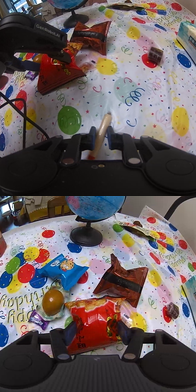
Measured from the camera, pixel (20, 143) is seven inches away.
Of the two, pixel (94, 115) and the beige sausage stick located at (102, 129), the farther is pixel (94, 115).
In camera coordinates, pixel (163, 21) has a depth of eleven inches.
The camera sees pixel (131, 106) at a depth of seven inches.
